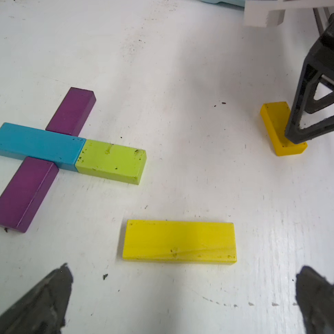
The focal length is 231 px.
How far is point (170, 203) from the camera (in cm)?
21.6
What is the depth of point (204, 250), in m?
0.184
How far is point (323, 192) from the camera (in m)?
0.227
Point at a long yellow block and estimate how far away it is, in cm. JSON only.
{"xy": [178, 241], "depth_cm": 18.7}
